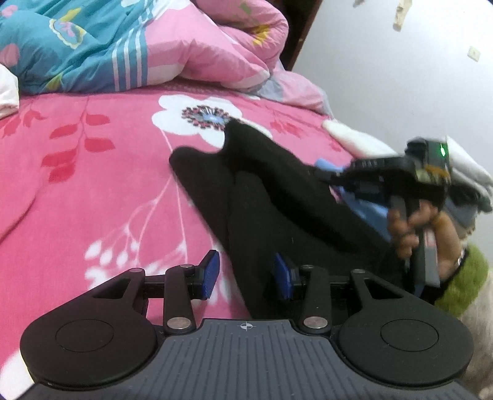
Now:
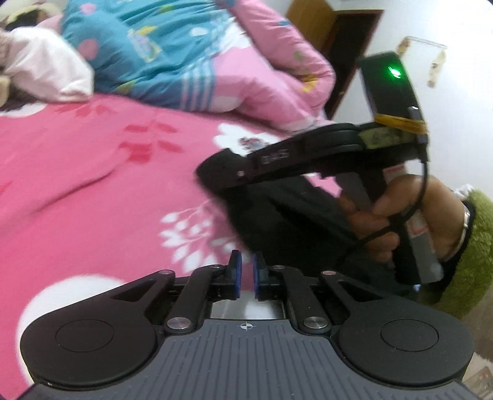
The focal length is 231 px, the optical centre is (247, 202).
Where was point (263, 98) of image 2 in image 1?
[207, 59]
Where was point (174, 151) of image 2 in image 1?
[103, 149]
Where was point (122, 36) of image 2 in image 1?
[42, 30]
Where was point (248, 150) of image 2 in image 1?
[194, 122]
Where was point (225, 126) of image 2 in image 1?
[166, 98]
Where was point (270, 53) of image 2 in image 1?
[212, 9]
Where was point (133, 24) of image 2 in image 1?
[57, 12]
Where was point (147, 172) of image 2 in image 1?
[69, 190]
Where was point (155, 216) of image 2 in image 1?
[78, 253]
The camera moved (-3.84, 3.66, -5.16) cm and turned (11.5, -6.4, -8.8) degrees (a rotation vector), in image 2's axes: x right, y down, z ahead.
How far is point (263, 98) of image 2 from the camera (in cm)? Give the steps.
In image 1: (207, 59)
Lens distortion: too large to triangulate
Estimated depth ≈ 58.1 cm
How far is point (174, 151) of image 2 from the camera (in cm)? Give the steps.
In image 1: (103, 149)
Lens distortion: too large to triangulate
Estimated depth ≈ 33.5 cm
